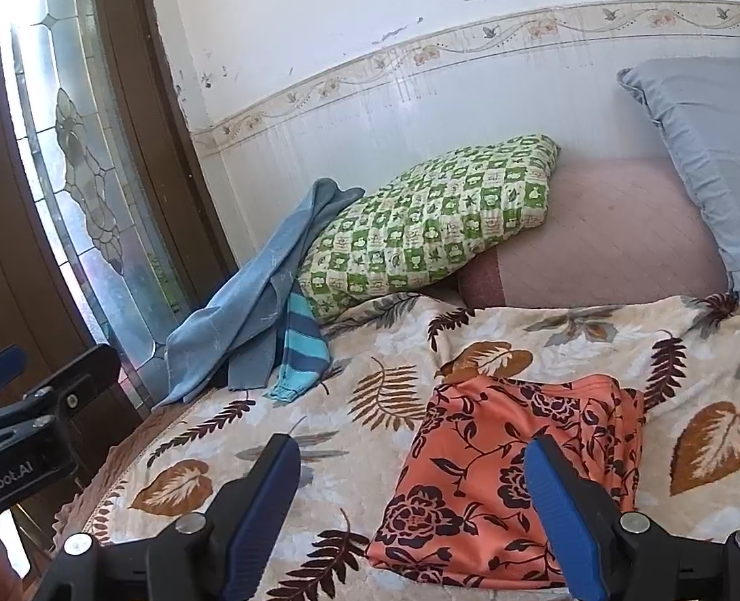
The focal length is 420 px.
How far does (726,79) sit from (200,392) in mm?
1256

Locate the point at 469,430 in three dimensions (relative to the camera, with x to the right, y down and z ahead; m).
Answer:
(0.103, 0.136, 0.413)

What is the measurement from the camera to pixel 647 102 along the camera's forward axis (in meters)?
0.645

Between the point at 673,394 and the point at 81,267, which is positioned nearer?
the point at 673,394

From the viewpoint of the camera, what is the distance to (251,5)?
1.038 m

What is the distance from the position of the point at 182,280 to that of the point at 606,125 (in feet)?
4.210

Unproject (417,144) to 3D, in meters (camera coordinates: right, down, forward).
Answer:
(0.120, -0.417, 1.052)

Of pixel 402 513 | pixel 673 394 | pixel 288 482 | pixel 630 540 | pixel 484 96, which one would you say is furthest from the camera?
pixel 484 96

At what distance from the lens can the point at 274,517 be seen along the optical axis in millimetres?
100

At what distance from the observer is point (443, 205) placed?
0.737 metres

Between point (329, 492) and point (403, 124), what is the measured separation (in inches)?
36.15

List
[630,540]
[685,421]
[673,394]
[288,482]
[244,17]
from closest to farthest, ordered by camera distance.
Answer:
[630,540]
[288,482]
[685,421]
[673,394]
[244,17]

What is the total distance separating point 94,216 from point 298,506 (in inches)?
39.63

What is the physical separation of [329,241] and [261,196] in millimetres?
643

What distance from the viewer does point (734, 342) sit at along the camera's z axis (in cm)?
43.0

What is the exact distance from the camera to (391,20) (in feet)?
3.001

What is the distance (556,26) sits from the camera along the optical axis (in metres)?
0.752

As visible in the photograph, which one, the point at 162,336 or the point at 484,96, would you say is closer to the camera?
the point at 484,96

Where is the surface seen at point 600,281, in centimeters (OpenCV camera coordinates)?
(41.7, -4.0, 67.8)

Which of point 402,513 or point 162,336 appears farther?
point 162,336

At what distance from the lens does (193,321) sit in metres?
0.781

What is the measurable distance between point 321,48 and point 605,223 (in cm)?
89.1

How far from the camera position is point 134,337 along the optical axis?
1.088 metres
